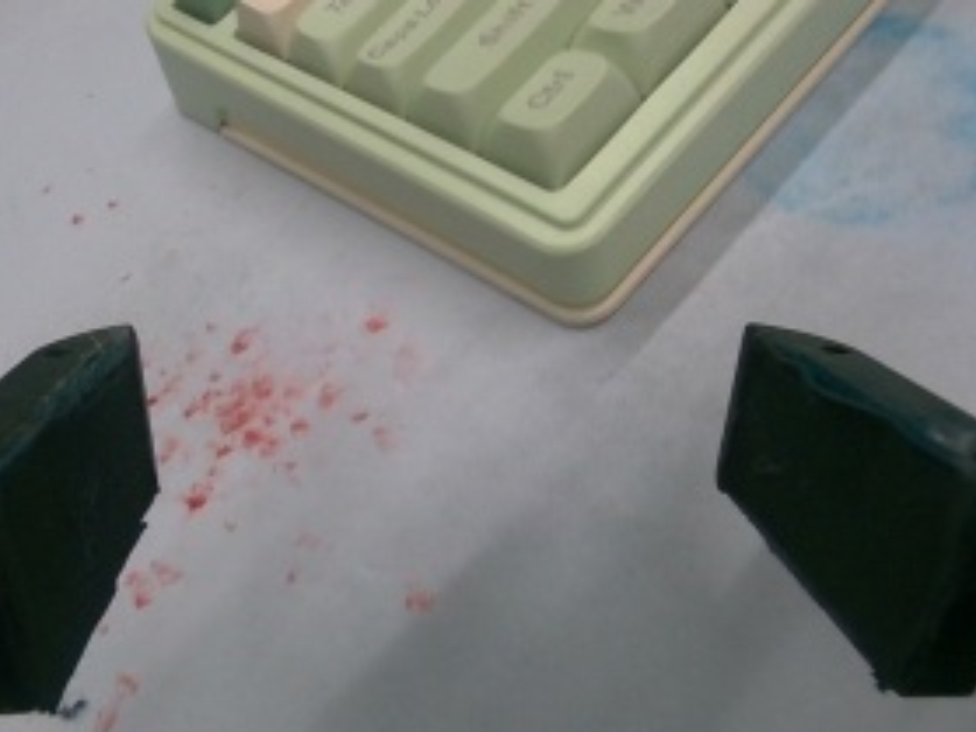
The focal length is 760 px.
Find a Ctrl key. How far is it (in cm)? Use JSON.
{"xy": [575, 99], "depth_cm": 12.3}
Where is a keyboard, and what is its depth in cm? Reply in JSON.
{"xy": [536, 131], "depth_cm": 12.2}
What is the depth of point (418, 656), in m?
0.12
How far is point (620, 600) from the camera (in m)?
0.11
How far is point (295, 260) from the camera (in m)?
0.17
